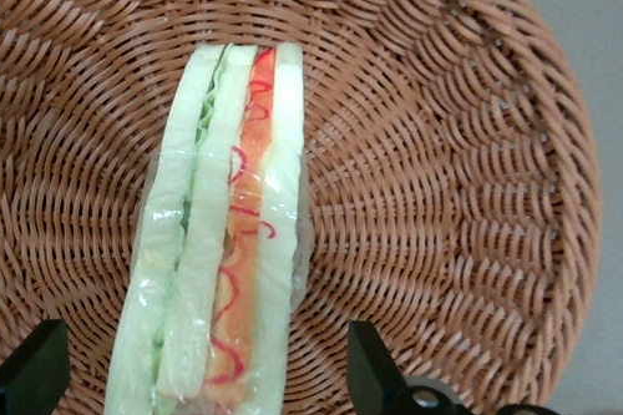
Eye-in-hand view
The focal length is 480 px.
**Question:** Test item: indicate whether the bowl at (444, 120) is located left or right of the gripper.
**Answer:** right

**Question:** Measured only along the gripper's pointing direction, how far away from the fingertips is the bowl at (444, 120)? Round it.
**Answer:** 0.07 m

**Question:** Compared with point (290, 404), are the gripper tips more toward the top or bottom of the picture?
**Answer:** top

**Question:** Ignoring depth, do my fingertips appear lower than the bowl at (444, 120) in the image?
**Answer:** yes

